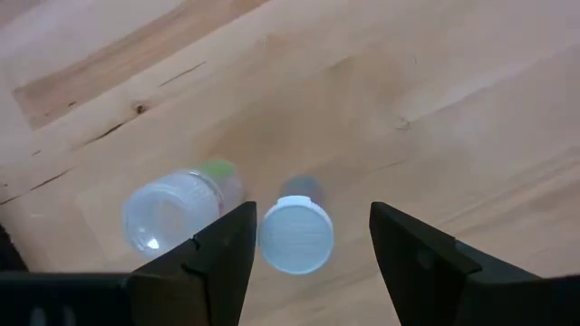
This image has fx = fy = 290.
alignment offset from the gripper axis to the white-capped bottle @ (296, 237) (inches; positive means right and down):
(-0.3, 0.2)
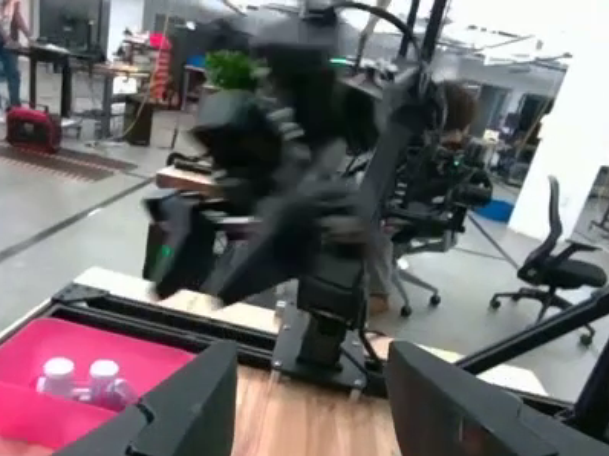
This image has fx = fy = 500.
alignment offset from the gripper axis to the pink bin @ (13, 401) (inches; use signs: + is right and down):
(-9.9, 8.1)
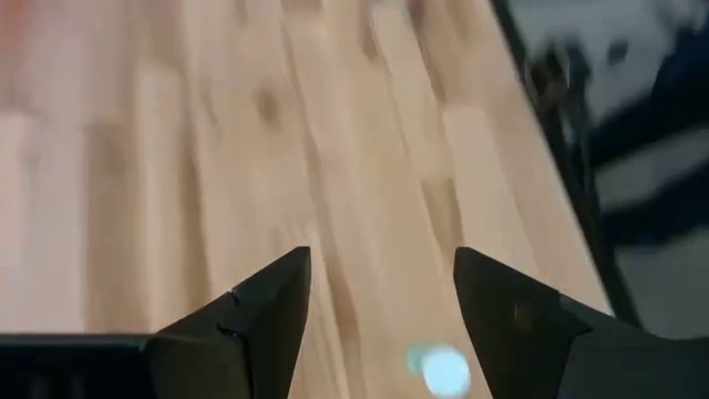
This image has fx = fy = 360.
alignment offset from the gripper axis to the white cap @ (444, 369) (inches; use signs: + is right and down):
(2.3, 6.4)
